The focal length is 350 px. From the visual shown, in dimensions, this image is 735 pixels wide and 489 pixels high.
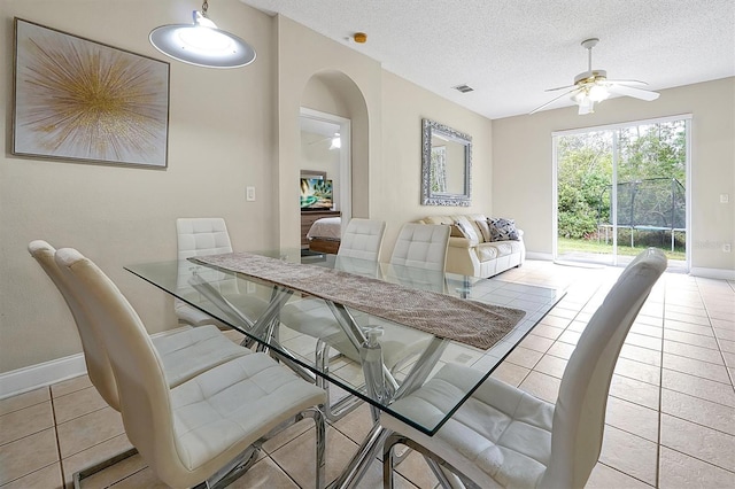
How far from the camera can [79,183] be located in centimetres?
220

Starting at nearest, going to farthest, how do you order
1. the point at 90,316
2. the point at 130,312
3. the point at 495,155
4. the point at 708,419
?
the point at 130,312
the point at 90,316
the point at 708,419
the point at 495,155

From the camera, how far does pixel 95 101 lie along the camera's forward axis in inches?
87.7

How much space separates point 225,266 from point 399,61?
129 inches

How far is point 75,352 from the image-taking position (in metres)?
2.25

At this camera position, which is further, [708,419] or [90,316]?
[708,419]

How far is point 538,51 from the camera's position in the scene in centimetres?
380

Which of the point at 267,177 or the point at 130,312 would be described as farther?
the point at 267,177

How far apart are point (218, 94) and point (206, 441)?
2.70m

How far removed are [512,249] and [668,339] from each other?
2.80 m

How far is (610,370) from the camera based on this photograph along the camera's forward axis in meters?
0.77

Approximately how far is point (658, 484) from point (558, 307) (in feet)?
8.06

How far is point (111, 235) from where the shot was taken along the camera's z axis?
235 centimetres

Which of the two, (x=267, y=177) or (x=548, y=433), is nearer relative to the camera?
(x=548, y=433)

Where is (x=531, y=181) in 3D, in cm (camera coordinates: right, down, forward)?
(305, -117, 651)

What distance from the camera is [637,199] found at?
18.0 ft

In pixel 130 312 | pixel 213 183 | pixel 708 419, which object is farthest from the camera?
pixel 213 183

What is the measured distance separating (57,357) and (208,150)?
171cm

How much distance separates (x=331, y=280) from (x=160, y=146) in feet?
5.75

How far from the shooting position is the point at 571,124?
6023 millimetres

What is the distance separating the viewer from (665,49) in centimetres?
378

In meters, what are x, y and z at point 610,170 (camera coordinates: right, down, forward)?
(3.97, -1.21, 5.71)

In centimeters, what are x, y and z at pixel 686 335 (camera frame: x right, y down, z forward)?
(258, 74, 283)
